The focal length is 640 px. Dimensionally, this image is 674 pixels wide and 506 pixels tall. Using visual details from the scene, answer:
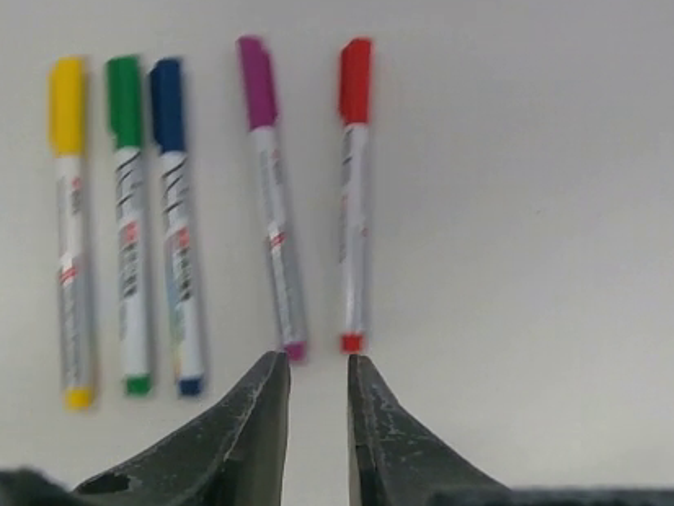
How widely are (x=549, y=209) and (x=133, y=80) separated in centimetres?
19.6

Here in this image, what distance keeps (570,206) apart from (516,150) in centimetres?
3.7

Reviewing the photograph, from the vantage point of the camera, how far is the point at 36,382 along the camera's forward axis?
0.807 feet

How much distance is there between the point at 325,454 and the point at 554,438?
4.14 inches

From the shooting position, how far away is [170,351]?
25.7 cm

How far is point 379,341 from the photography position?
27.6cm

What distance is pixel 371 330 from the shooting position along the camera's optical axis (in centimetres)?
27.7

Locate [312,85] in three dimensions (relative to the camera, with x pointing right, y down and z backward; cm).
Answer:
(-1.1, -7.5, -29.4)

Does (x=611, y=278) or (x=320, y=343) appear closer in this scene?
(x=320, y=343)

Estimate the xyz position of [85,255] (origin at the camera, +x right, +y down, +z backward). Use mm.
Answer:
(-101, 1, -258)

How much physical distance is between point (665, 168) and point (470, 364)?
147 millimetres

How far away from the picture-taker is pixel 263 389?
11.6cm

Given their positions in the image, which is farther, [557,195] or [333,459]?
[557,195]

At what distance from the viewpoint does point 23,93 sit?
0.879ft

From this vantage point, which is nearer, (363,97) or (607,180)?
(363,97)

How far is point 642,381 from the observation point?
0.974 ft

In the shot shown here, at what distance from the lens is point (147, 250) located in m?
0.263
